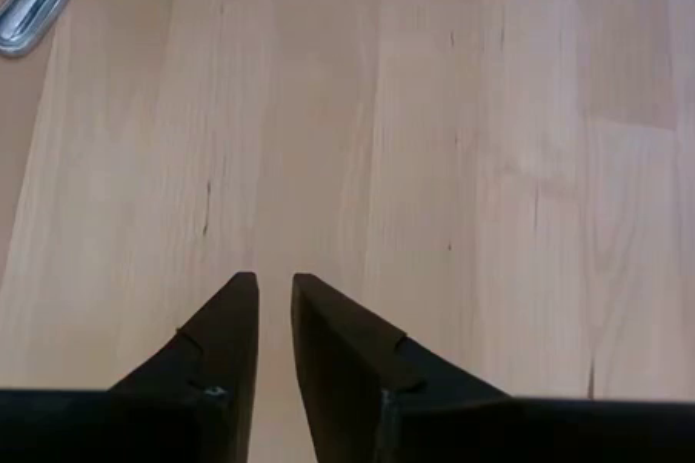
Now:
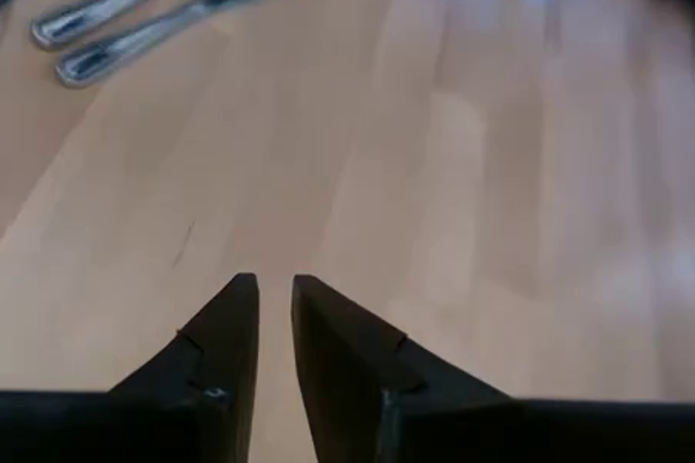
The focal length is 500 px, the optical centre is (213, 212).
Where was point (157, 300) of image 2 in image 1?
[198, 285]
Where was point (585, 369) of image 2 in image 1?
out of view
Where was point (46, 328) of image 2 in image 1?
[87, 355]
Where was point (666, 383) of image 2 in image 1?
out of view
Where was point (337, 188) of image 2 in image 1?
[381, 66]
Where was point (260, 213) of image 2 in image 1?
[291, 135]
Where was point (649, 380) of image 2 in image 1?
out of view
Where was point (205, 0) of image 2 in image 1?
out of view
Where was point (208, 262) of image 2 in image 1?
[243, 219]
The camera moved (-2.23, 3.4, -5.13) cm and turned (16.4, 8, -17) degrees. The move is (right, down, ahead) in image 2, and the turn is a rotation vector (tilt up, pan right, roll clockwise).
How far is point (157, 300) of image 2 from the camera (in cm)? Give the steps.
In image 1: (198, 285)
Lens distortion: small
Corrected for the turn = (198, 285) rotated by (-16.4, -8, 17) degrees = (78, 423)
Shift in y = 423 − 300 = 123 px
Pixels from centre = 423 − 212 = 211 px
Depth = (focal length × move down − pixels from centre × move ahead) / shift = (500 × 3.4 − 211 × (-5.13)) / 123 = (1700 − (-1082.43)) / 123 = 2782.43 / 123 = 22.6 cm
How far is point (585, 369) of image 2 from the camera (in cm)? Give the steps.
In image 1: out of view, so can't triangulate
Depth by eye ≈ 28.8 cm
